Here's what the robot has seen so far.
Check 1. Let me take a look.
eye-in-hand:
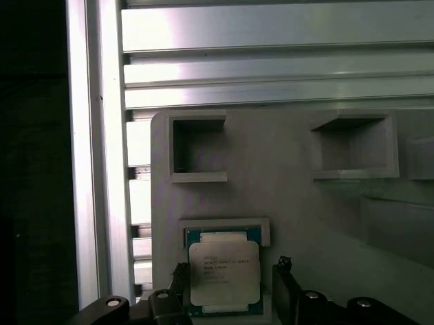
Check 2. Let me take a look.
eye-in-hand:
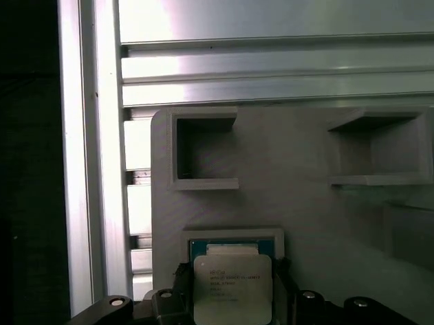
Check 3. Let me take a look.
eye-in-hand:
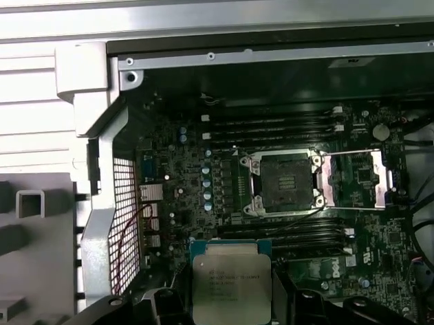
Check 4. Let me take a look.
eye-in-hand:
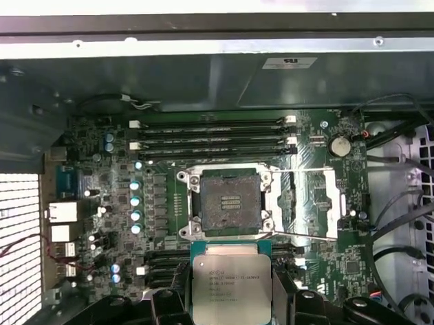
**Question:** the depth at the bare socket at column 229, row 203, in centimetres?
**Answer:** 26.8 cm

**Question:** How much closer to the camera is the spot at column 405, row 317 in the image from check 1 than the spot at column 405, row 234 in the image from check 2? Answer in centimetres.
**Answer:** 6.0 cm

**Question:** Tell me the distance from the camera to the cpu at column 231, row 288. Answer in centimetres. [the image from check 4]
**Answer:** 14.5 cm

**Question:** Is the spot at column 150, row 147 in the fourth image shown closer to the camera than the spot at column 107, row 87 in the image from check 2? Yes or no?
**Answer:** no

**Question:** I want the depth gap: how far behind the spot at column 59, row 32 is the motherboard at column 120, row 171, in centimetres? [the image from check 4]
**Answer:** 14.7 cm

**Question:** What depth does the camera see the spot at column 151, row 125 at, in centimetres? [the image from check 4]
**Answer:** 26.8 cm

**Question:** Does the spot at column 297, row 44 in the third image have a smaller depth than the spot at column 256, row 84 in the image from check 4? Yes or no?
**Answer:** yes

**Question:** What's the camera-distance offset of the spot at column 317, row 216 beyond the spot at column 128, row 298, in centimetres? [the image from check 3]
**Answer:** 20.9 cm

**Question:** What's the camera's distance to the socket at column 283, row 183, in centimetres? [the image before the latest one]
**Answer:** 31.3 cm

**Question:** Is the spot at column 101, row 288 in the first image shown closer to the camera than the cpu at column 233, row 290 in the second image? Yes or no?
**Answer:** no

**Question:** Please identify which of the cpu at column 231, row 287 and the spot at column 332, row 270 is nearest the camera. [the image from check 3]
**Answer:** the cpu at column 231, row 287

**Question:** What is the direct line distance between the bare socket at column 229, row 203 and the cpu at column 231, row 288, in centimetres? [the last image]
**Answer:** 12.6 cm

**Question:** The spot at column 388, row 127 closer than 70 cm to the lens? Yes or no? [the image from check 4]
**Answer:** yes

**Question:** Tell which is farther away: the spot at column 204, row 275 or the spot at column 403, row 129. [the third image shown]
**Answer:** the spot at column 403, row 129

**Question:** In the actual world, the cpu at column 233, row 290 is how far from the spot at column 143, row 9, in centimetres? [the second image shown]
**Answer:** 17.8 cm

